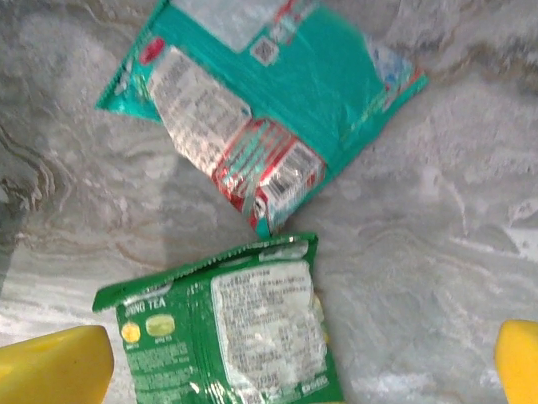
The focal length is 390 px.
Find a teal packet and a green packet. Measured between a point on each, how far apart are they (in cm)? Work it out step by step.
Teal packet: pixel (266, 88), depth ≈ 20.8 cm
Green packet: pixel (224, 334), depth ≈ 20.6 cm
Gap in the image plane ≈ 13.2 cm
Depth gap = 20.8 − 20.6 = 0.2 cm
Straight-line distance = √(gap in the image plane² + depth gap²) = √(13.2² + 0.2²) = 13.2 cm
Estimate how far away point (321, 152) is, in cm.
20.8
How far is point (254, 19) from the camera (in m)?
0.212
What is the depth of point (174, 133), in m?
0.214
